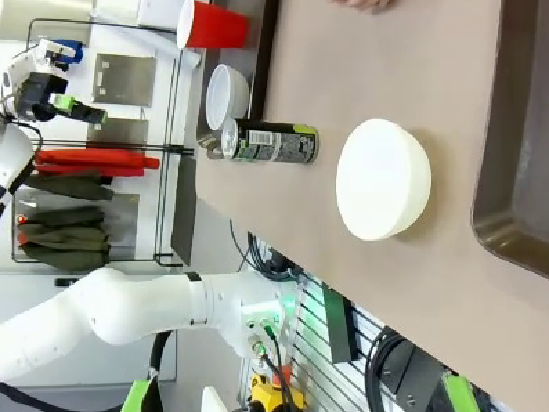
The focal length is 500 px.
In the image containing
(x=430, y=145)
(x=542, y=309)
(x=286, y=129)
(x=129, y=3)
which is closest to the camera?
(x=542, y=309)

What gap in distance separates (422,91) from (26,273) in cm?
405.5

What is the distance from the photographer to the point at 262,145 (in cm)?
60.5

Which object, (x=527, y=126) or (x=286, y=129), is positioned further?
(x=286, y=129)

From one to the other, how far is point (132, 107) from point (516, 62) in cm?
374.0

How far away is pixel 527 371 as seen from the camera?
0.345 meters

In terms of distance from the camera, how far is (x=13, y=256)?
3.752 m

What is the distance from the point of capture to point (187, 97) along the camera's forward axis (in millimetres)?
3927

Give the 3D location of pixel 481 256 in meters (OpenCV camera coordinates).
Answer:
(0.174, 0.040, 0.399)

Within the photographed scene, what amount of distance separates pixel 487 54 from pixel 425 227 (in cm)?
17.2

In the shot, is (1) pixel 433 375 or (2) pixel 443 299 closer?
(2) pixel 443 299

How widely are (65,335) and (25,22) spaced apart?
134.32 inches

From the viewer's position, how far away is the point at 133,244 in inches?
160.40

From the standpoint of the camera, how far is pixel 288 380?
910 mm

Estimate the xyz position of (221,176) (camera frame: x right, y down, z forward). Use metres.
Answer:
(-0.105, -0.061, 1.007)

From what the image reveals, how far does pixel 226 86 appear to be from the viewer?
0.822 metres

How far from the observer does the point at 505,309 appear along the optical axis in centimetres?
37.3

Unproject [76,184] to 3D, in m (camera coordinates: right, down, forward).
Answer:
(-1.560, -0.190, 3.789)

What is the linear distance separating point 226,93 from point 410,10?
1.322 ft

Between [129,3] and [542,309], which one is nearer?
[542,309]

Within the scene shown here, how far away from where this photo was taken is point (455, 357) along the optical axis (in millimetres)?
416

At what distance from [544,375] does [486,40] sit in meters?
0.276

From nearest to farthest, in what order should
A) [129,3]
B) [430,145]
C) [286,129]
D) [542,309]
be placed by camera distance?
1. [542,309]
2. [430,145]
3. [286,129]
4. [129,3]
